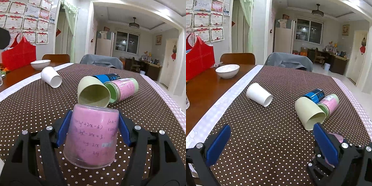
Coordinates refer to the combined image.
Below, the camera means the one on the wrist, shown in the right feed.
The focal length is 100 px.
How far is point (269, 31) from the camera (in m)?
2.217
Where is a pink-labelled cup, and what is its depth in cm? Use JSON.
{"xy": [330, 103], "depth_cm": 32.3}
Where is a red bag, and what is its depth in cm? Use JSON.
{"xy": [194, 62], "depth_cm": 58.8}
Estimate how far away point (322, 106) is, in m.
0.314
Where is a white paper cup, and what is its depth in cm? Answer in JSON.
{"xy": [259, 94], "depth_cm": 36.9}
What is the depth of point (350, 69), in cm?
298.1
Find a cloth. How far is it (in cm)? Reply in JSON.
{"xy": [264, 133], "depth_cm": 28.3}
